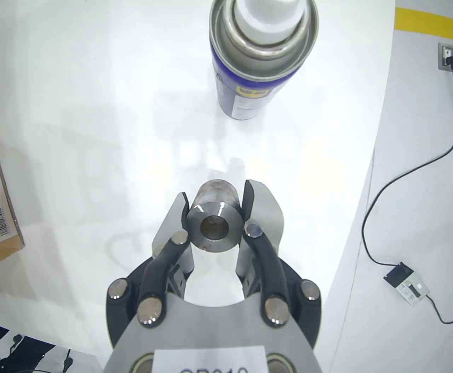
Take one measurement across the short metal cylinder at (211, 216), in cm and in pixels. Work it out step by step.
Actual size ≈ 3.2 cm
Edges: (187, 221), (240, 211)
Size in pixels = √((240 - 187)² + (221 - 211)²) = 54 px
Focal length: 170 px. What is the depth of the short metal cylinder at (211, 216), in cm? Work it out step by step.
Distance = focal length · actual size / size in pixels = 170 · 3.2 / 54 = 10.1 cm
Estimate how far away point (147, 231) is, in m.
0.20
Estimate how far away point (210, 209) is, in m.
0.10
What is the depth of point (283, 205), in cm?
17.7
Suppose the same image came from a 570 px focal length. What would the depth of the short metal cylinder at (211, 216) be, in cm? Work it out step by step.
Distance = focal length · actual size / size in pixels = 570 · 3.2 / 54 = 33.8 cm
